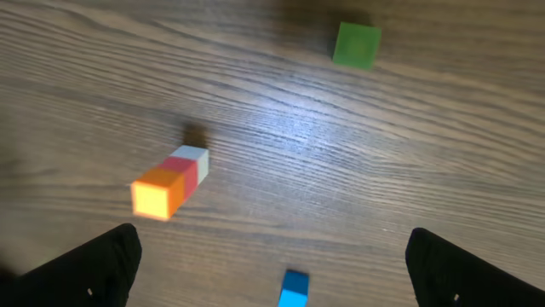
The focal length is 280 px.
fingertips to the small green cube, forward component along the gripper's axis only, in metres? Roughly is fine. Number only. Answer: 0.14
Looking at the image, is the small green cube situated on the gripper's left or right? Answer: right
